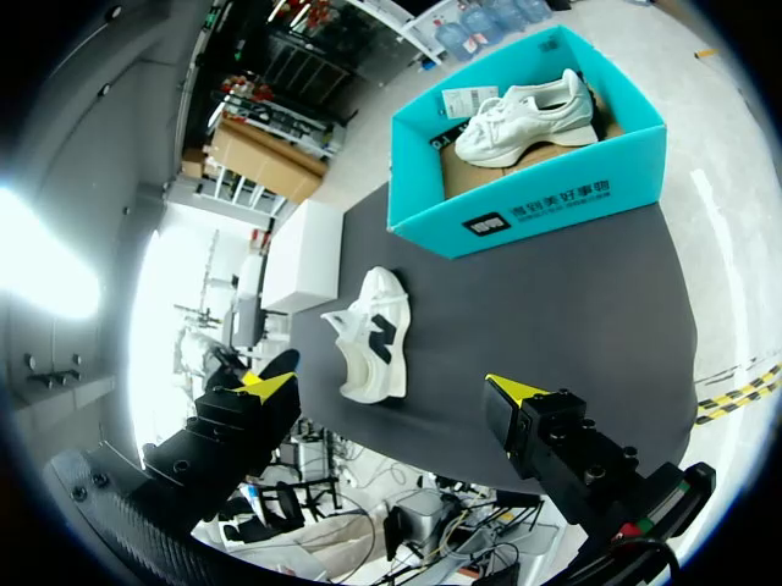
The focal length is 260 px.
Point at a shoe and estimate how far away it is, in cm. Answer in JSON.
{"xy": [372, 336], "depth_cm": 48.9}
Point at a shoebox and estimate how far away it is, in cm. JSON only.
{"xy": [537, 214], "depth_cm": 29.7}
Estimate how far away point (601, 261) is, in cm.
27.1
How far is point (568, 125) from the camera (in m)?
0.264
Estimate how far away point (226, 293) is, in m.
3.820
